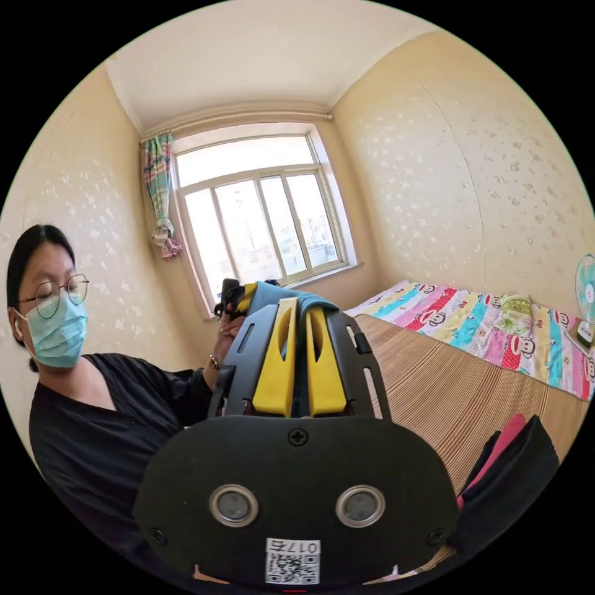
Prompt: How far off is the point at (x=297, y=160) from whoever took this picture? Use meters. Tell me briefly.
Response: I'd estimate 1.53 metres.

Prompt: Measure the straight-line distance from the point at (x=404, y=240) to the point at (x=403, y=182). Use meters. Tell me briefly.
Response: I get 0.52 metres.

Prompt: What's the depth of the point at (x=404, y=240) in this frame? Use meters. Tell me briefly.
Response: Depth: 1.36 metres.

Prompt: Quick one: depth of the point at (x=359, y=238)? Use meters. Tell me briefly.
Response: Close to 1.69 metres.

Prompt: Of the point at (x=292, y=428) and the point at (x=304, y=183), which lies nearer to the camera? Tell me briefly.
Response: It looks like the point at (x=292, y=428) is nearer.

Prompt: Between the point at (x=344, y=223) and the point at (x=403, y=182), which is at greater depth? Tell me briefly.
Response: The point at (x=344, y=223) is more distant.

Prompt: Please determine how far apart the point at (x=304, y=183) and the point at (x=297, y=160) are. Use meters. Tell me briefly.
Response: 0.30 metres or so.

